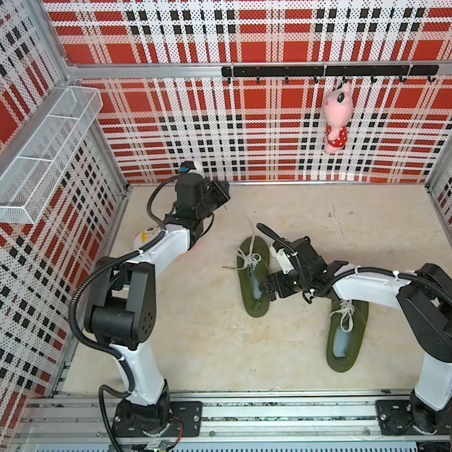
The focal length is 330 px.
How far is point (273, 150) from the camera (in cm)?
119.0
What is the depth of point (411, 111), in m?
1.049
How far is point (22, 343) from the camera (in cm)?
76.1
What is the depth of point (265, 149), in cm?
118.2
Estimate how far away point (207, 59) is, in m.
0.910
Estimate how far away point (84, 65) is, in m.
0.904
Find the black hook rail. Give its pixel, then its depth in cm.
(402, 72), 90.8 cm
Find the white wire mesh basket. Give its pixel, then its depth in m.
(18, 197), 0.693 m
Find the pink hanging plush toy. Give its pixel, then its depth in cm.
(337, 100), 91.9 cm
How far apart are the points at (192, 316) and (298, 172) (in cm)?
66.5
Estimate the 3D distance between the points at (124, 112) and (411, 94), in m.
0.895
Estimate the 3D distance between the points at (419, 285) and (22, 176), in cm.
83.5
